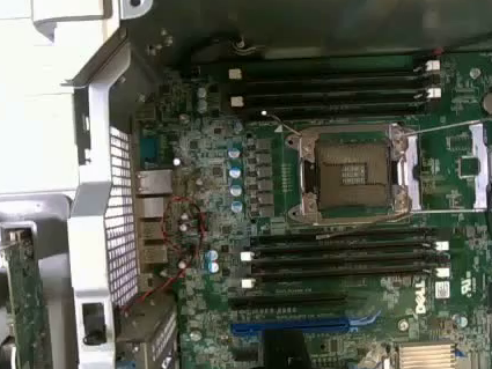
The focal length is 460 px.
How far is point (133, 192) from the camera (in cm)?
32.4
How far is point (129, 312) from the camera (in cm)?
30.1
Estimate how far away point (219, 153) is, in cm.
36.0
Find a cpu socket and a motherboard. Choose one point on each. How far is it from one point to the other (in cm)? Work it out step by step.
Cpu socket: at (355, 169), depth ≈ 35.6 cm
Motherboard: at (311, 190), depth ≈ 35.7 cm
Gap in the image plane ≈ 3.8 cm
Depth gap = 35.7 - 35.6 = 0.1 cm
Total distance = √(gap in the image plane² + depth gap²) = √(3.8² + 0.1²) = 3.8 cm
